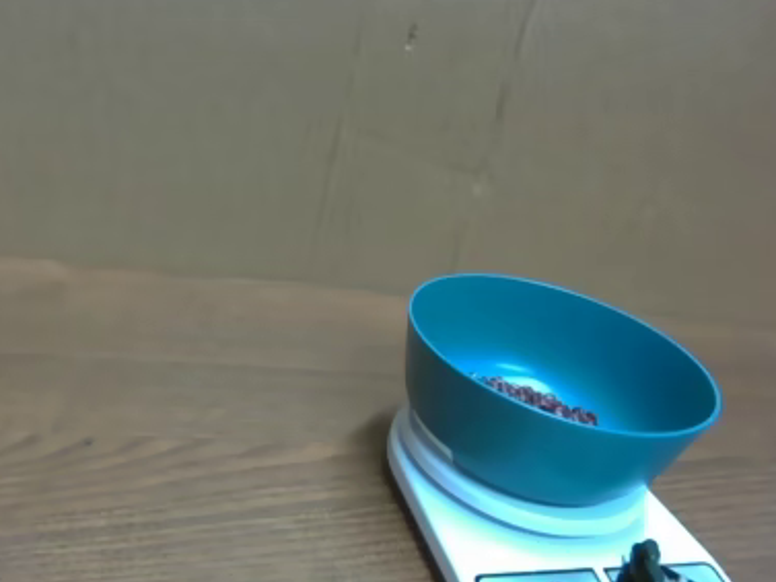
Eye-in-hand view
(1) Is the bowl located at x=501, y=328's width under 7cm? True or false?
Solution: False
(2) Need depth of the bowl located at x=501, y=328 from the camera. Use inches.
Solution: 17.4
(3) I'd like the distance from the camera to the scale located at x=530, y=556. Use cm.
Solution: 33.1
